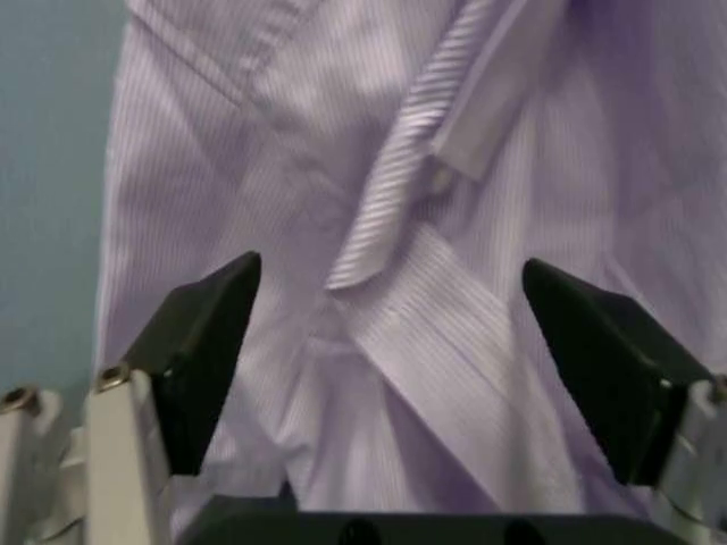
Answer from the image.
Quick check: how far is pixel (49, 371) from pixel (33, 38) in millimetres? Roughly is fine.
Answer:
260 mm
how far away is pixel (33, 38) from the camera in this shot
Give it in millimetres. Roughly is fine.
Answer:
369 mm
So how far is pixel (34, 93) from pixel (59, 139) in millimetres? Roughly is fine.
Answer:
36 mm
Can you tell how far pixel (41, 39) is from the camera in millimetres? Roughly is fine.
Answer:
374 mm
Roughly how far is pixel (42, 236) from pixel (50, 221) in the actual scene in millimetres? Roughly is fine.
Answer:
14 mm
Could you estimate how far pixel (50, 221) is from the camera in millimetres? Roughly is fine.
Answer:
391 mm
